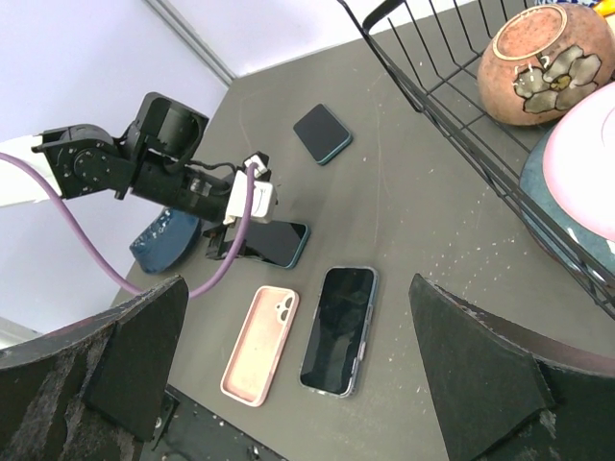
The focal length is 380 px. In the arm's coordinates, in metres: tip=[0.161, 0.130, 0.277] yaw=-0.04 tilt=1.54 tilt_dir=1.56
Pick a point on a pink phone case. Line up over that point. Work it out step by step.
Pink phone case: pixel (257, 351)
Going straight down, the gripper lands at: (474, 411)
Offset right in the image ≈ -0.255 m
Offset up in the image ≈ 0.106 m
Image right, in the arm's axes = (cos(yaw), sin(yaw)) = (cos(-0.04), sin(-0.04)) = (0.999, -0.040)
Image up, in the arm's axes = (-sin(yaw), cos(yaw)) = (0.040, 0.999)
Move = offset right · image right + offset up · image up = -0.255 · (0.999, -0.040) + 0.106 · (0.040, 0.999) = (-0.251, 0.116) m
New position = tip + move = (0.161, 0.130) + (-0.251, 0.116) = (-0.090, 0.246) m
Length of the move = √((-0.251)² + 0.116²) = 0.277 m
Lined up already (within 0.02 m)? 0.277 ≥ 0.02, so no
